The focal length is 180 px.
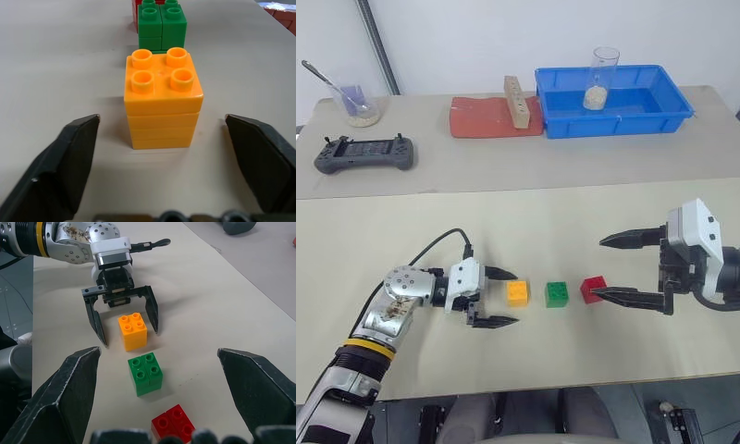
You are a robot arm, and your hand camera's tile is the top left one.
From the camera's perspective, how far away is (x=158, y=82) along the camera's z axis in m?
0.076

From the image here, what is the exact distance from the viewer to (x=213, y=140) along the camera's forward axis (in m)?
0.097

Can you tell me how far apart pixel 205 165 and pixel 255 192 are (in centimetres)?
2.3

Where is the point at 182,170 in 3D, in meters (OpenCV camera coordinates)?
(0.016, 0.028, 0.087)

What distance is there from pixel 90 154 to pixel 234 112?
3.32 inches

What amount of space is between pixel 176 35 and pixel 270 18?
14.4 cm

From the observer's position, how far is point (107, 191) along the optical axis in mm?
80

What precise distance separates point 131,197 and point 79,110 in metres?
0.060

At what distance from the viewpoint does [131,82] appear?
77 mm

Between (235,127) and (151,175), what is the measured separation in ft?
0.156

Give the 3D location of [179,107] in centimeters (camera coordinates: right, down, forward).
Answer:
(1.3, -0.1, 7.3)

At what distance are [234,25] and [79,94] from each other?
0.544 ft

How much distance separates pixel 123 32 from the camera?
0.176 metres

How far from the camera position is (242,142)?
0.085 metres

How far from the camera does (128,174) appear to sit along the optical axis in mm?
86

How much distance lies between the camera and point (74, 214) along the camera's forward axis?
0.222 feet

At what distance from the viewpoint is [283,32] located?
0.570 ft

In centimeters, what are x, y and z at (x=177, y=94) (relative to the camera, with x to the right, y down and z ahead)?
(1.2, -0.6, 7.1)
